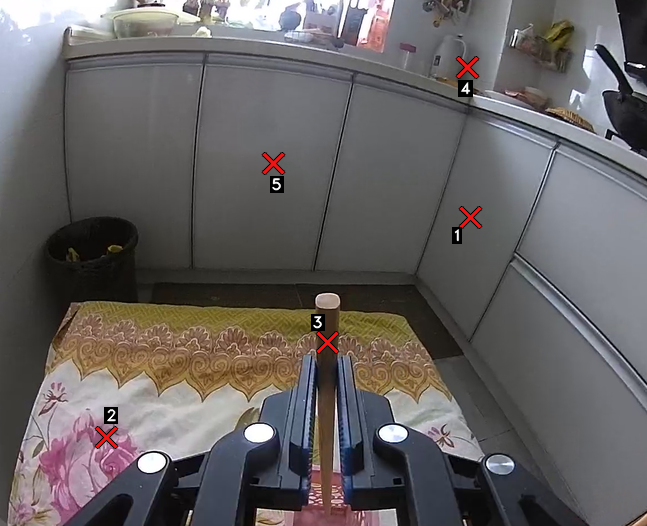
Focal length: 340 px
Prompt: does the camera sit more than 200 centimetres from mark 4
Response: No.

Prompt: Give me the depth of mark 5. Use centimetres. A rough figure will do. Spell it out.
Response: Ninety-four centimetres.

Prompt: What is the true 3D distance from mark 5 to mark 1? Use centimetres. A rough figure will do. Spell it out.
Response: Sixty-one centimetres.

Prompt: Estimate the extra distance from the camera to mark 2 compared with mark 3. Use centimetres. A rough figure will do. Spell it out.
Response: Twenty centimetres.

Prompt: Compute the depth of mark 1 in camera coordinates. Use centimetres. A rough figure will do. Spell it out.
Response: One hundred centimetres.

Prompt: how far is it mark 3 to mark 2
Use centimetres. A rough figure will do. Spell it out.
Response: Thirty-seven centimetres.

